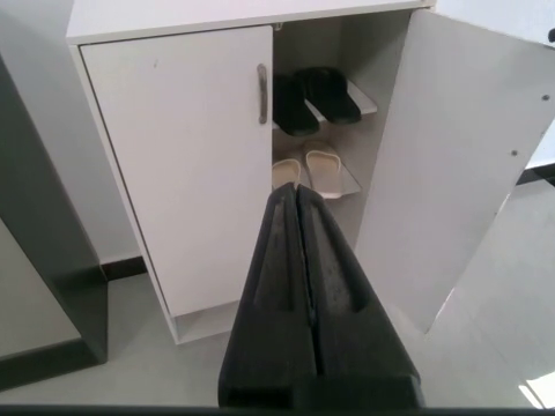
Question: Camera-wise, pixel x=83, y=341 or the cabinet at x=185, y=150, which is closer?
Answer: cabinet at x=185, y=150

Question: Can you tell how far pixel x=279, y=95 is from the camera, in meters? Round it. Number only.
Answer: 0.72

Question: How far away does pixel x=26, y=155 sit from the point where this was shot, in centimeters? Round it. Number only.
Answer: 67

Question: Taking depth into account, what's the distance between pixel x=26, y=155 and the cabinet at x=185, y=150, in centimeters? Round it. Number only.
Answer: 33

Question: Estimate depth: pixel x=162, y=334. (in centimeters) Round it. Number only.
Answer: 96

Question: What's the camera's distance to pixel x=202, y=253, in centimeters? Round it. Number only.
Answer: 74

